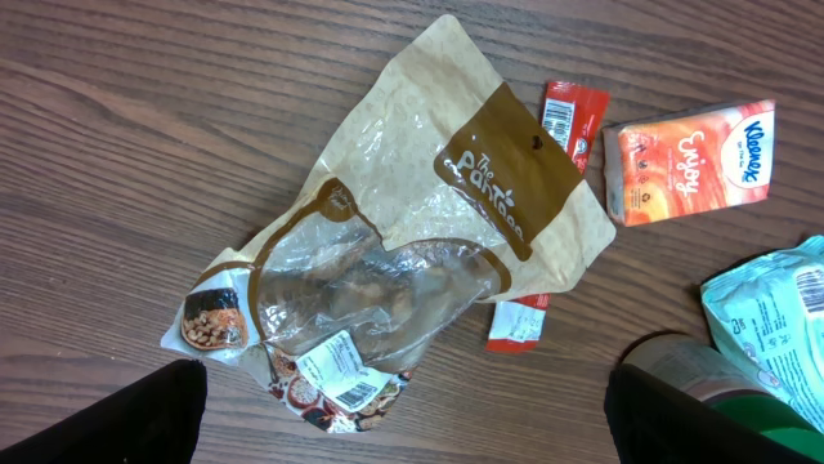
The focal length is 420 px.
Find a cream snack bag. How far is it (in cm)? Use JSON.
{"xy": [444, 217], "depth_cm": 20.2}
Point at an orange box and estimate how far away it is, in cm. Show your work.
Position in the image: (688, 161)
Edge pixels: (682, 114), (702, 211)
Size in pixels = √((702 − 682)² + (211 − 114)²) = 99 px
True size ≈ 5.2 cm
Distance = focal length × true size / size in pixels = 420 × 5.2 / 99 = 22.1 cm
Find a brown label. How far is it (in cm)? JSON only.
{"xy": [502, 163], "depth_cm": 20.2}
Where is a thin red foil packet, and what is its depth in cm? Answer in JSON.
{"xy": [576, 103], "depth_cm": 21.7}
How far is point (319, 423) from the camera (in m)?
0.259
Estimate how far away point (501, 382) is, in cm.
27.1
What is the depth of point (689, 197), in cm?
21.2
